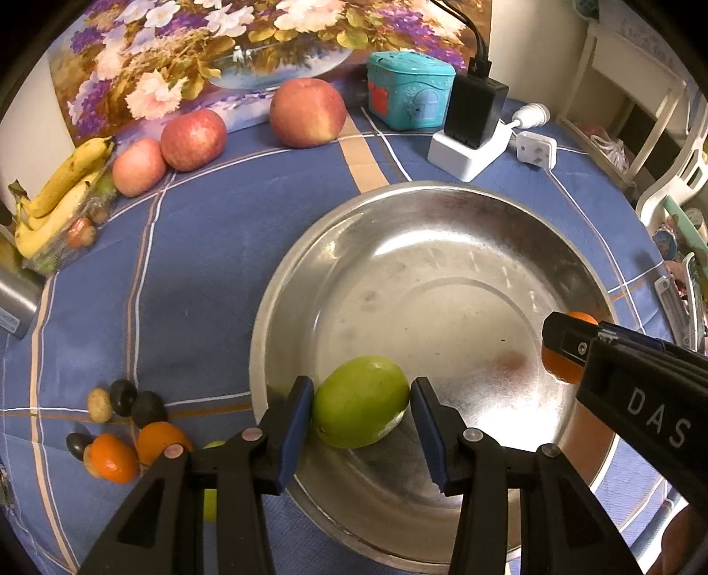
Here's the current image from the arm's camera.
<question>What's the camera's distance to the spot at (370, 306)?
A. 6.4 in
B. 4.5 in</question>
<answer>A.</answer>
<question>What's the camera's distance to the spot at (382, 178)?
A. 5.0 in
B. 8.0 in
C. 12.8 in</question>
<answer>B.</answer>
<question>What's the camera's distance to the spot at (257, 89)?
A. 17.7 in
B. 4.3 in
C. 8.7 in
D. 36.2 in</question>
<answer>C.</answer>
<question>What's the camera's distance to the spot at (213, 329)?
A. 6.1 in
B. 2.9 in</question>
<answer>A.</answer>
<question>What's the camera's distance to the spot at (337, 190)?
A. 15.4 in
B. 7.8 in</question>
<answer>B.</answer>
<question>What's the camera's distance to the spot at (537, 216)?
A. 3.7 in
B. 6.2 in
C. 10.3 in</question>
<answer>B.</answer>
